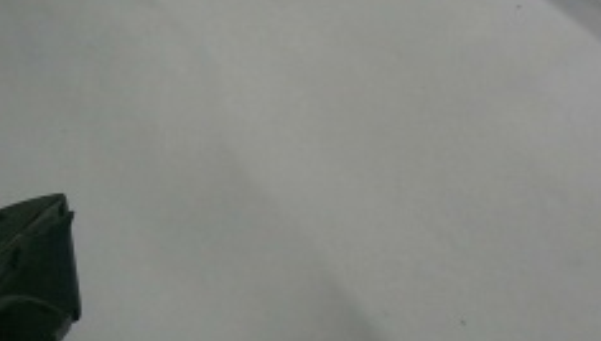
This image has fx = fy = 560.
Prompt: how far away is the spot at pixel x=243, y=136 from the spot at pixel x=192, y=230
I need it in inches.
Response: 1.5 in

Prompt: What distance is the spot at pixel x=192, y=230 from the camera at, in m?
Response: 0.178 m

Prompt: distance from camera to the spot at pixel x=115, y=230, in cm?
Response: 17.7 cm

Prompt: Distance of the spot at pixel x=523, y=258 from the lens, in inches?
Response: 6.9 in

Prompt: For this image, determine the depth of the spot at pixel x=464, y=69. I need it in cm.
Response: 21.2 cm

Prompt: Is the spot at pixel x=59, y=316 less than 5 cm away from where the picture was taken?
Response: no

